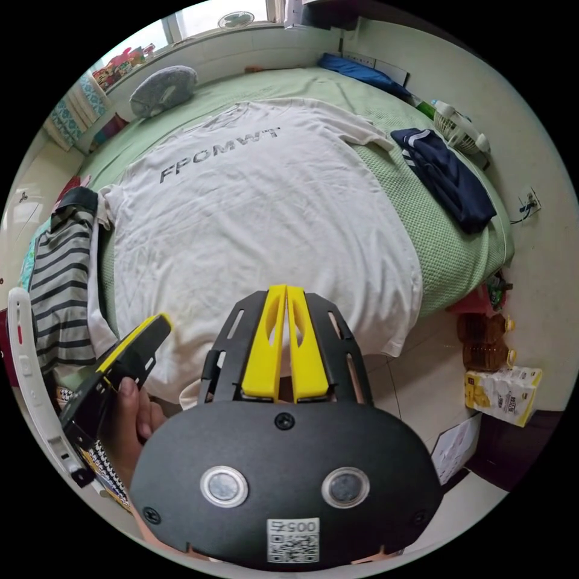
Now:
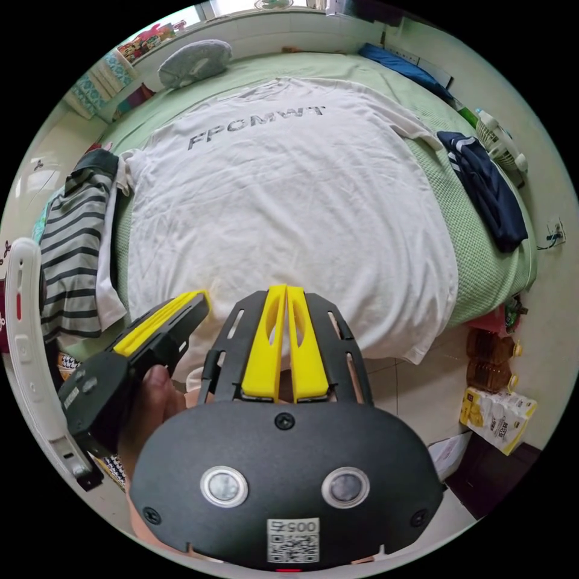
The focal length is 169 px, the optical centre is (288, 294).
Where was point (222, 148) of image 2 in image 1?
[189, 180]
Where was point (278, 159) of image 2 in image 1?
[239, 185]
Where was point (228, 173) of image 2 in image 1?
[196, 203]
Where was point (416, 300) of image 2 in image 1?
[378, 295]
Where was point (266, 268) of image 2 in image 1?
[234, 285]
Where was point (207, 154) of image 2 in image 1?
[177, 186]
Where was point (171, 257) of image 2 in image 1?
[152, 284]
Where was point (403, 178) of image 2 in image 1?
[354, 184]
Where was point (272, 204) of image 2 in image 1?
[235, 228]
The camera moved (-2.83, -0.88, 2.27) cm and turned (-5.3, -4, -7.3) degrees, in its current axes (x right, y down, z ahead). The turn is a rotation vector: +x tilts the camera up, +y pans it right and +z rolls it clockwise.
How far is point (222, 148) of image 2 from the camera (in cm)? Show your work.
Same point in image 1: (189, 180)
Lens distortion: too large to triangulate
Depth by eye ~ 23.6 cm
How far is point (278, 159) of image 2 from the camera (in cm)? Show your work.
Same point in image 1: (239, 185)
Lens distortion: too large to triangulate
Depth by eye ~ 22.0 cm
